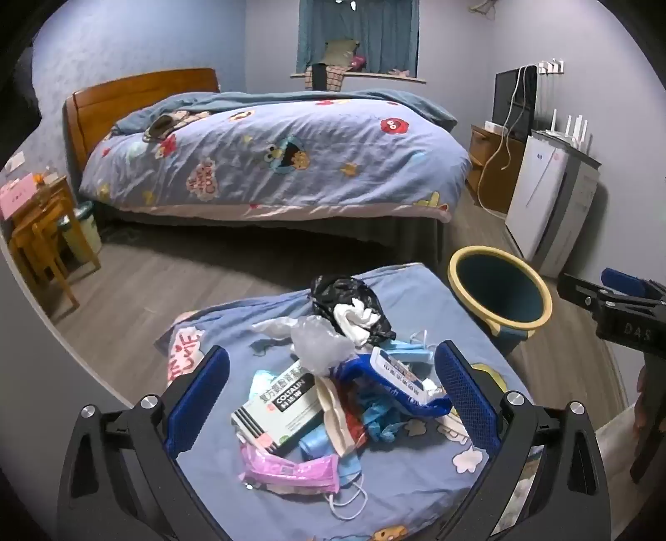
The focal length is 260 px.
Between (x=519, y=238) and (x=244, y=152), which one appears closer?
(x=244, y=152)

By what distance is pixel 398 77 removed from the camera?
2286mm

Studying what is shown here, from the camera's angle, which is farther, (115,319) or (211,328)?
(115,319)

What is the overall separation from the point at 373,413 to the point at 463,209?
142.3cm

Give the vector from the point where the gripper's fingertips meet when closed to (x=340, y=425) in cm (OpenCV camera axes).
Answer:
(0.8, 12.9, 11.3)

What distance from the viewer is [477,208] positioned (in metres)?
1.401

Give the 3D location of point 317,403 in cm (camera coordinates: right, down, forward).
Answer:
(-1.9, 15.8, 28.8)

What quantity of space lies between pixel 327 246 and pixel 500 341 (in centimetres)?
72.7

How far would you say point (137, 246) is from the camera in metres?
1.016

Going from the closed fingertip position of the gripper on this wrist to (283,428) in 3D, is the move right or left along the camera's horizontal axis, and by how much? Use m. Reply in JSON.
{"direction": "left", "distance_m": 0.059}

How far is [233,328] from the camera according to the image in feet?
1.273

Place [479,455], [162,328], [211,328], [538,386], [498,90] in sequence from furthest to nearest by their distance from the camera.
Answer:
1. [498,90]
2. [162,328]
3. [538,386]
4. [211,328]
5. [479,455]

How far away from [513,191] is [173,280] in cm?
186.8

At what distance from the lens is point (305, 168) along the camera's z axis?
0.679 m

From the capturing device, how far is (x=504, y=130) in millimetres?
1087

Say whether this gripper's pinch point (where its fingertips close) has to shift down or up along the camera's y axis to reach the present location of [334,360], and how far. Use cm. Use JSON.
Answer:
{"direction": "down", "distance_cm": 5.8}

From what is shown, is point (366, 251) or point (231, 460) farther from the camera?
point (366, 251)

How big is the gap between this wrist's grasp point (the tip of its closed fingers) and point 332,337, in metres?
0.138

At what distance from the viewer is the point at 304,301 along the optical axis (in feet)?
1.442

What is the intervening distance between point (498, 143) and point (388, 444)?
5.267ft

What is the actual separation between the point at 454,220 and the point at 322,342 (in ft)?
4.059

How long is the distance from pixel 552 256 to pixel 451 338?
0.913 metres

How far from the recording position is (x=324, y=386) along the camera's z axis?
26.9 cm

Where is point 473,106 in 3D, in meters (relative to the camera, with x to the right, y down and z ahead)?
(1.622, -1.958, 2.165)

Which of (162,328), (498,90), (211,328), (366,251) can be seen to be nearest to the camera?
(211,328)

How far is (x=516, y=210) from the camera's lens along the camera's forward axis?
1024mm

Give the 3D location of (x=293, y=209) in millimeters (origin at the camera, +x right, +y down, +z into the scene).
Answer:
(-114, -187, 710)
